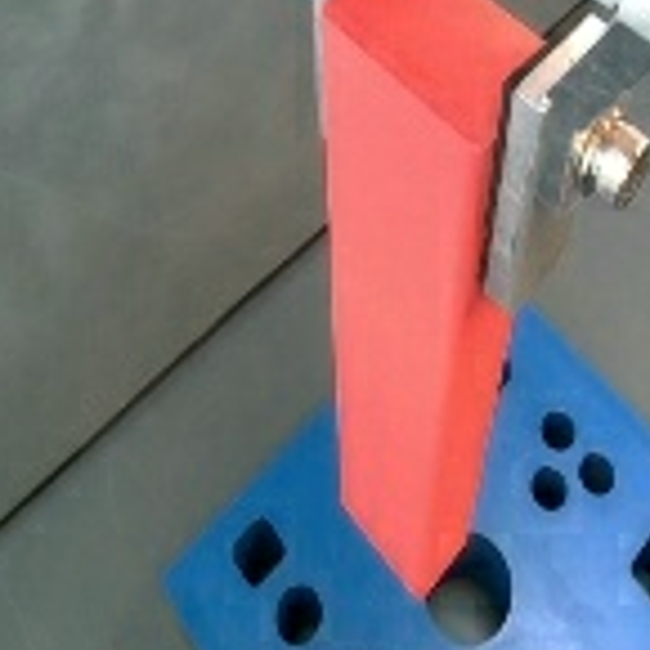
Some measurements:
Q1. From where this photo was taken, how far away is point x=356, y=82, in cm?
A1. approximately 13.1 centimeters

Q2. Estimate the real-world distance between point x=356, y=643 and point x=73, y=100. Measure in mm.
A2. approximately 284 millimeters

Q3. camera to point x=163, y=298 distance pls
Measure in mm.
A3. approximately 457 millimeters

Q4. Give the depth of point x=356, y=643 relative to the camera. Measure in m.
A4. approximately 0.330 meters

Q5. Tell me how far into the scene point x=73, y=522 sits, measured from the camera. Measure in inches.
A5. approximately 16.8 inches

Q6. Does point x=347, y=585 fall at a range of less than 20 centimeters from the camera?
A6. no

